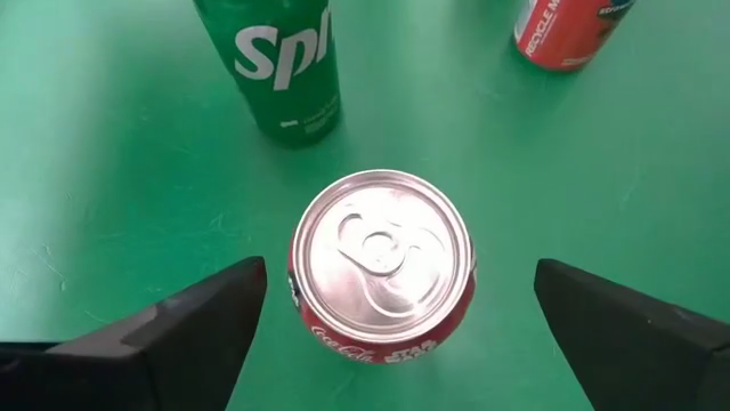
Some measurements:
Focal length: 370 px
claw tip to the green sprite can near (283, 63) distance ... 13.1 cm
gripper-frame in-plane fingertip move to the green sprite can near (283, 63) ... 5.3 cm left, 6.1 cm up
